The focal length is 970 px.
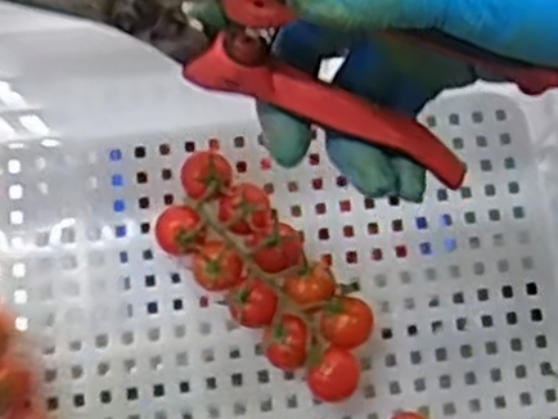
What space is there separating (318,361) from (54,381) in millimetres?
129

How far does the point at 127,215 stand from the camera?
1.621 feet

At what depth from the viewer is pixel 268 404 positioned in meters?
0.477

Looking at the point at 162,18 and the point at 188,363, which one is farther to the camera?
the point at 188,363

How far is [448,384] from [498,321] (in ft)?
0.132

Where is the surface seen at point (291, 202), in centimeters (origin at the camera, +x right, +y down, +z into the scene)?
(0.6, -0.4, 49.4)

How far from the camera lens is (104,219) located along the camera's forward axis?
0.493 m

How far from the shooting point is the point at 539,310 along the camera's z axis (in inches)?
18.87

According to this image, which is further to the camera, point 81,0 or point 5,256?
point 5,256

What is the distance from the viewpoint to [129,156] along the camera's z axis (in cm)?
50.2

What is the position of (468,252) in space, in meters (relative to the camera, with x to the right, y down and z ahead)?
(0.096, 0.022, 0.487)

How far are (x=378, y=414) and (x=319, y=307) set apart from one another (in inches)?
2.50

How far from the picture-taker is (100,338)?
1.586 ft

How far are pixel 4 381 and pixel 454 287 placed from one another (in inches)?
8.65

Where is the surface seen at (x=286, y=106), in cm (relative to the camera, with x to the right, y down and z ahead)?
(0.2, -3.4, 31.9)

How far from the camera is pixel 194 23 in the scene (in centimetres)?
31.0

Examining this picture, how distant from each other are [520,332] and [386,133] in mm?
194

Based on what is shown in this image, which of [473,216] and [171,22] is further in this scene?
[473,216]

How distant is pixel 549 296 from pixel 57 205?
0.251m

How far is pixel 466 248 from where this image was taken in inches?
19.16

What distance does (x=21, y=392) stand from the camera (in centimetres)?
46.8
